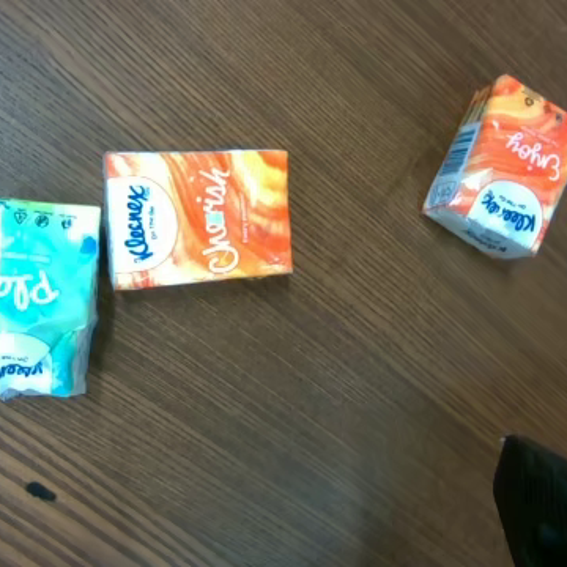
- When passing the orange pack located at (498, 186) over to the teal pack located at (22, 243), does the object travel rightward in the photo?
A. yes
B. no
- B. no
- Turn the picture upside down. Is the orange pack located at (498, 186) now to the left or right of the teal pack located at (22, 243)?
A. left
B. right
- A. left
